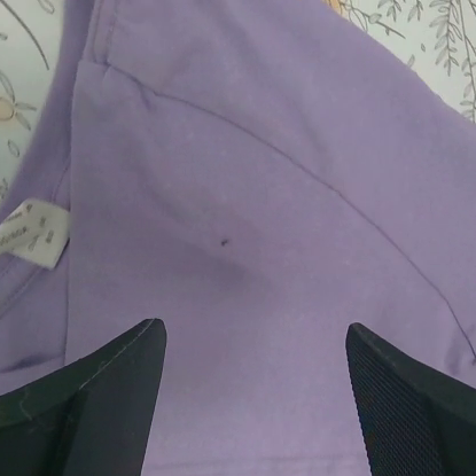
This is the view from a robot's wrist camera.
If you counted objects on each side of the photo's vertical midline, which side's count, left or right, would leave out the white label at (33, 233)? -> right
Taking rightward in the camera view as positive, is the sideways position of the white label at (33, 233) minus that of the gripper negative or positive? -> negative
